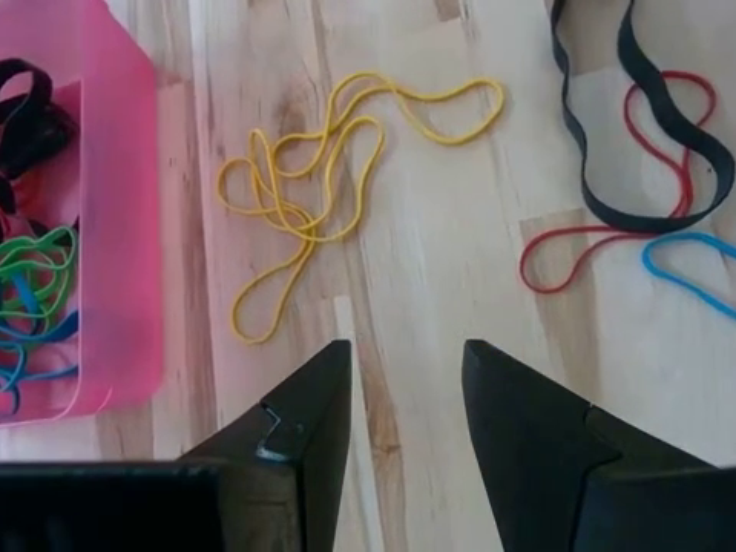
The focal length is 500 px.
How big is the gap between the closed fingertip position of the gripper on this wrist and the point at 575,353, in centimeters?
15.3

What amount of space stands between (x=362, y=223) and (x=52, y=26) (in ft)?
0.81

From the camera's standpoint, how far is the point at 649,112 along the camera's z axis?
245mm

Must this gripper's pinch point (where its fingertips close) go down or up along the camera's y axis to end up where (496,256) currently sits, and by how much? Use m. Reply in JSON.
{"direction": "up", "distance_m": 0.030}

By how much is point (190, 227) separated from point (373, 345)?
142mm

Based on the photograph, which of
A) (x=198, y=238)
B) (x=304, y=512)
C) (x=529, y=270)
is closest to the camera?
(x=304, y=512)

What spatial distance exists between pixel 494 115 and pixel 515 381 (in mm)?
215

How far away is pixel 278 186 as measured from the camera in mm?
300

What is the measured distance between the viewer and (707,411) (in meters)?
0.21

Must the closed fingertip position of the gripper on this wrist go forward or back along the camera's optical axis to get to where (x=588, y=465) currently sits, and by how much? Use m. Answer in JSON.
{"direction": "back", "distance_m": 0.051}

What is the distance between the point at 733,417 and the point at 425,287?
0.15 meters

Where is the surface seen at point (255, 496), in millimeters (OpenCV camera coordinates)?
(-9, 18, 41)

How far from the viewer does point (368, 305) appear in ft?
0.88

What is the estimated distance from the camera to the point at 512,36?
0.902 ft

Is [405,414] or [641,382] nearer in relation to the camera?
[641,382]

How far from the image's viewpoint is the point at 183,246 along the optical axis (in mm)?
312

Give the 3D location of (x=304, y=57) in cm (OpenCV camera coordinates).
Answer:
(-4.0, -13.8, 31.3)

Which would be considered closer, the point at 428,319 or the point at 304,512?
the point at 304,512

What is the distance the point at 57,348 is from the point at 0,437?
0.07 metres

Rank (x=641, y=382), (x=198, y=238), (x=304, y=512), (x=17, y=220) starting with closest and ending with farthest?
(x=304, y=512) < (x=641, y=382) < (x=198, y=238) < (x=17, y=220)

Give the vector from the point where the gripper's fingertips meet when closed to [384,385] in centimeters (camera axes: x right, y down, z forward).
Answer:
(-0.2, 3.7, 14.9)

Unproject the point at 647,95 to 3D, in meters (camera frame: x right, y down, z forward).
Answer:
(0.139, -0.090, 0.245)

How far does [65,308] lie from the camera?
0.32m

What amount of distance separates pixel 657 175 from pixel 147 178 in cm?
29.2

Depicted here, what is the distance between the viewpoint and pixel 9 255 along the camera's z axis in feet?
1.08

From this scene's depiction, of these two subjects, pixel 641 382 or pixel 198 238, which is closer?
pixel 641 382

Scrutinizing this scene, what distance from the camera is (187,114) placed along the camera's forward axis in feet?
1.09
